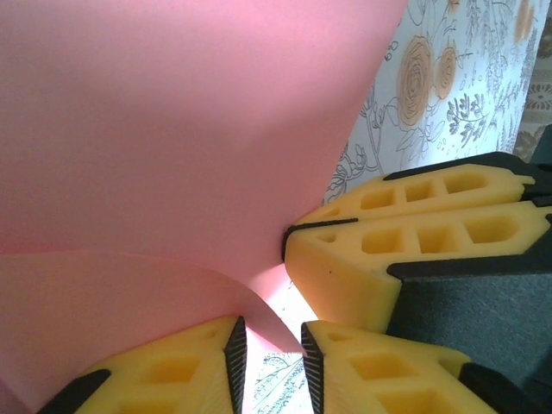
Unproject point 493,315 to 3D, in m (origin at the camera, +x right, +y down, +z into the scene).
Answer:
(0.043, 0.022, 0.067)

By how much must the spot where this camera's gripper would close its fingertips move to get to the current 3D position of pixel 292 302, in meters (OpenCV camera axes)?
(0.003, -0.001, 0.024)

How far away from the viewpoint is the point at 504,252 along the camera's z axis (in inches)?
2.63

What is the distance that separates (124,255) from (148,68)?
35 millimetres

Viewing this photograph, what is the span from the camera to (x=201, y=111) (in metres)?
0.072

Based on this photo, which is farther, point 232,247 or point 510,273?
point 232,247

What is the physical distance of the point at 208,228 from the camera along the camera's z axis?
8.1 cm

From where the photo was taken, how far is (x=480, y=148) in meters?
0.281

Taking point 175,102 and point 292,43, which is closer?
point 175,102

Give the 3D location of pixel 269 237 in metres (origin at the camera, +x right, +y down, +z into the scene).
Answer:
(-0.003, 0.009, 0.099)

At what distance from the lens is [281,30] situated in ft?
0.273

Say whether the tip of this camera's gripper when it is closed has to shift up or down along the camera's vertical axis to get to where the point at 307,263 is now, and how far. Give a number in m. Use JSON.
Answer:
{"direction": "up", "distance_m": 0.019}

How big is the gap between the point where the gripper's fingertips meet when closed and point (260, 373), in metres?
0.030

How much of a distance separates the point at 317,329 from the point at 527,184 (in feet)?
0.211

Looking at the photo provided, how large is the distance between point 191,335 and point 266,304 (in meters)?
0.030

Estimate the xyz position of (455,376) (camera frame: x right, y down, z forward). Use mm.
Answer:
(32, 31, 61)

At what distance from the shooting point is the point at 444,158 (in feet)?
0.689

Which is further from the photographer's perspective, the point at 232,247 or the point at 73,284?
the point at 232,247

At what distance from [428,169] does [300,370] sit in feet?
0.298

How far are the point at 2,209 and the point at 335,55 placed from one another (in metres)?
0.091

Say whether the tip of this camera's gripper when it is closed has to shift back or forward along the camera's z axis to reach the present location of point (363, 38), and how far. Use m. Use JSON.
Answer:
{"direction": "forward", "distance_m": 0.017}

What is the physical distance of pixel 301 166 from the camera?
0.337ft

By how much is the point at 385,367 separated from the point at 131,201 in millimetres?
61

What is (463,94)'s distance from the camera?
0.210 meters

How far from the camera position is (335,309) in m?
0.087
